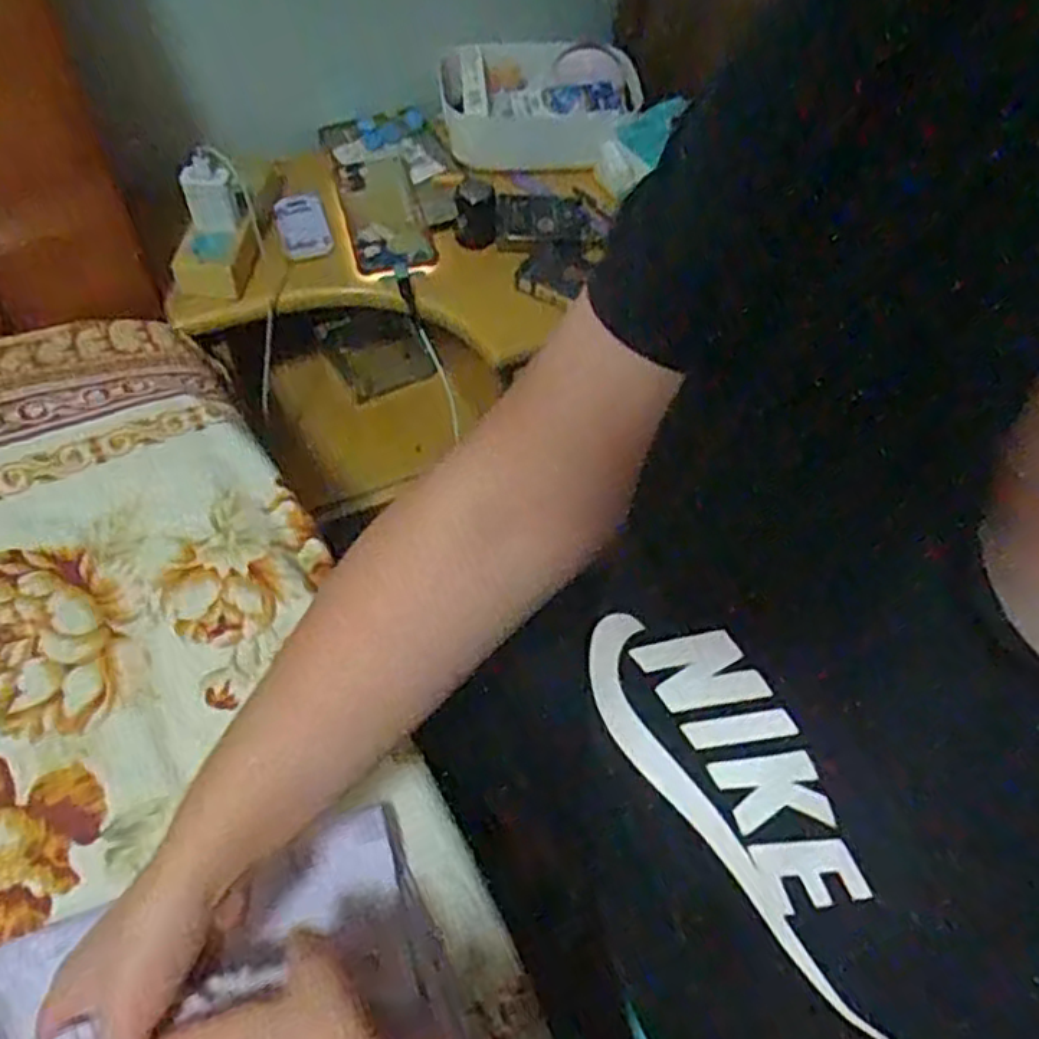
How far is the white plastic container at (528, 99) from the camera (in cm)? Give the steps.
Endpoints: (441, 108), (643, 103)
Actual size: about 21.2 cm
Size in pixels = sqrt((643 - 441)^2 + (108 - 103)^2) = 202 px
Focal length: about 880 px
Distance = focal length * actual size / size in pixels = 880 * 21.2 / 202 = 92.4 cm
